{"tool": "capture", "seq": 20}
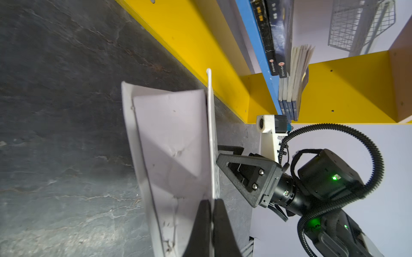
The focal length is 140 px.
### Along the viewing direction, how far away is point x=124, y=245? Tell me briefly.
Point x=124, y=245 sits about 186 mm away.

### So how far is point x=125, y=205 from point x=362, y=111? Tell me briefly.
roughly 586 mm

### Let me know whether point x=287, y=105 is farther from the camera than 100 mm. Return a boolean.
True

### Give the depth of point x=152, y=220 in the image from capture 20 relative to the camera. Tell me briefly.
Roughly 104 mm from the viewpoint.

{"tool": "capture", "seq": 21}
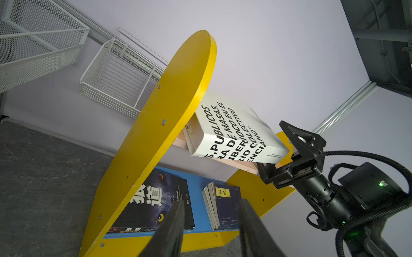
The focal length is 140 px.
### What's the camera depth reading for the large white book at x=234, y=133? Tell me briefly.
Depth: 219 mm.

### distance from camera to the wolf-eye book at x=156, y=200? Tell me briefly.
381 mm.

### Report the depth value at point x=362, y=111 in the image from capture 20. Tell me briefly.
397 mm, roughly.

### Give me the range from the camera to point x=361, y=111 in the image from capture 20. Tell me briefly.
Its depth is about 398 mm.

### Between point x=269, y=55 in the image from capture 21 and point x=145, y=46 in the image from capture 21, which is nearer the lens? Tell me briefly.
point x=145, y=46 in the image from capture 21

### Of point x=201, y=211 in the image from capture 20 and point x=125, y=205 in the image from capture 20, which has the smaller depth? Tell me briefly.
The closer one is point x=201, y=211 in the image from capture 20.

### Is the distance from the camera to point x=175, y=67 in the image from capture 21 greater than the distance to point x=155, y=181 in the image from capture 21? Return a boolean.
False

